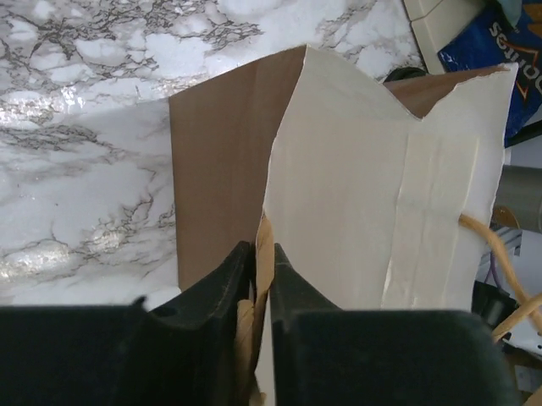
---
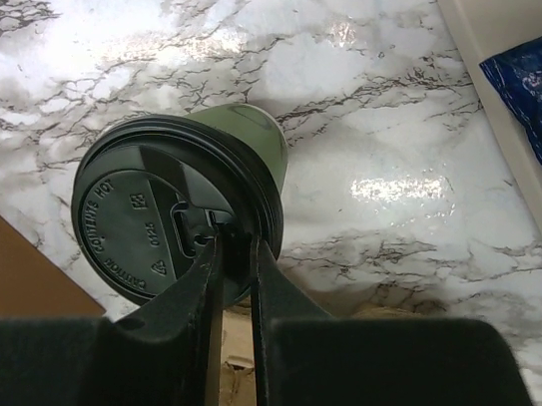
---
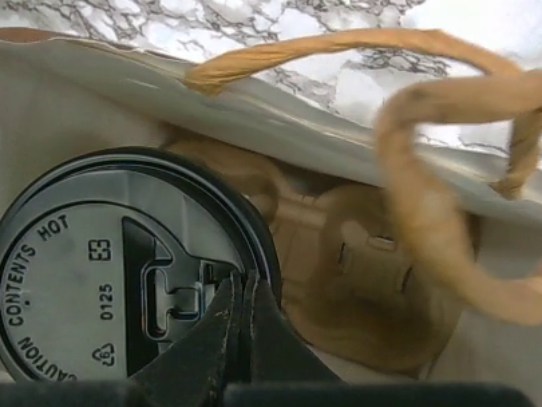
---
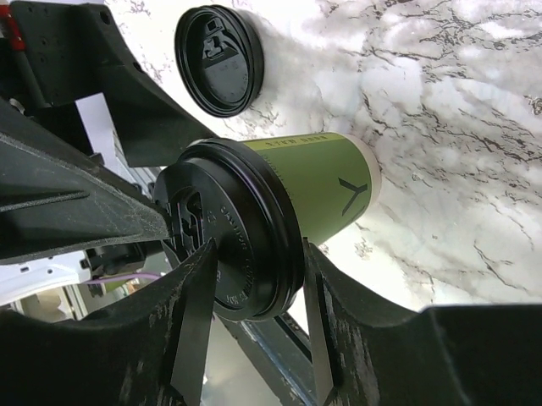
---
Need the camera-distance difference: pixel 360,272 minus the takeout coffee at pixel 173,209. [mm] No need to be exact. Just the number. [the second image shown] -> 156
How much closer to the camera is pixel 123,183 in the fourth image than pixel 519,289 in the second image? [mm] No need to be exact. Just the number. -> 163
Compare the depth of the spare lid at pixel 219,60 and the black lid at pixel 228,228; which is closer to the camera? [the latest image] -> black lid
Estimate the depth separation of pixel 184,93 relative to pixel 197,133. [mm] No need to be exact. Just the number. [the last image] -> 193
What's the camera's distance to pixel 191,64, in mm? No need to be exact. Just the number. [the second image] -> 257
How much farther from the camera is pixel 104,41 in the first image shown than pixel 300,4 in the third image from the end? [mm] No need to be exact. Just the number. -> 54
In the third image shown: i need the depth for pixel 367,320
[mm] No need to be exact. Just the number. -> 337
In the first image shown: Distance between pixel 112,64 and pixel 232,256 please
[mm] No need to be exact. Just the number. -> 268
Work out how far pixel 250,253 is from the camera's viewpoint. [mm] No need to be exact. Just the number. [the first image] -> 134
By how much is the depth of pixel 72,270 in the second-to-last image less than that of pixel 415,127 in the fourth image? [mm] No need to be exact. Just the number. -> 47
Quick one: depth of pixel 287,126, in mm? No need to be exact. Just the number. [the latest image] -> 280
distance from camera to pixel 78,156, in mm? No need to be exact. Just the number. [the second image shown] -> 287
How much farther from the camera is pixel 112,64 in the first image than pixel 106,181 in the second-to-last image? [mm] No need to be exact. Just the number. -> 156
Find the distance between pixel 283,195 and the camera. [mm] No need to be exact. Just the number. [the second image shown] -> 285
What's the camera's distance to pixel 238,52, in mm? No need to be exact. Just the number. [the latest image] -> 276
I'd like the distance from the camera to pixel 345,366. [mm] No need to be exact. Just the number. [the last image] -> 65
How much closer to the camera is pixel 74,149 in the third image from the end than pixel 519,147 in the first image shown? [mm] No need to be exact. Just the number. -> 369
